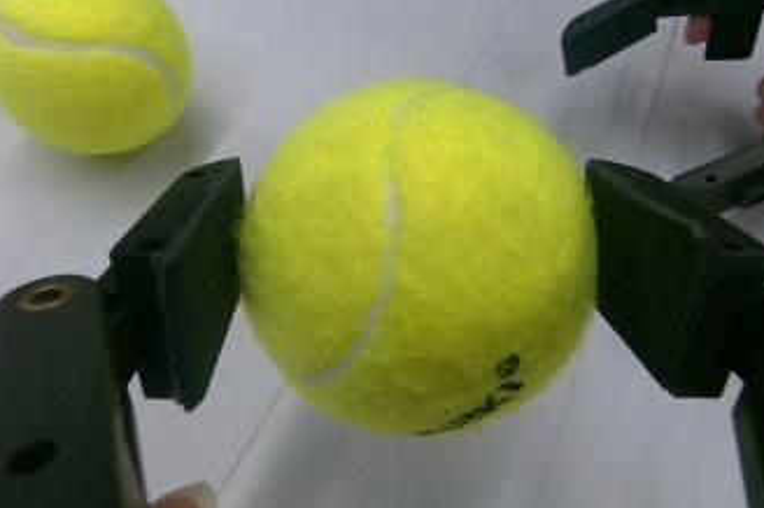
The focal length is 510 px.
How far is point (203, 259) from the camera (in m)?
0.09
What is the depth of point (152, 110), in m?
0.17
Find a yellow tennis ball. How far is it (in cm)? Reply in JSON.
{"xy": [418, 238], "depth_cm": 7.8}
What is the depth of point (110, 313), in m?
0.08
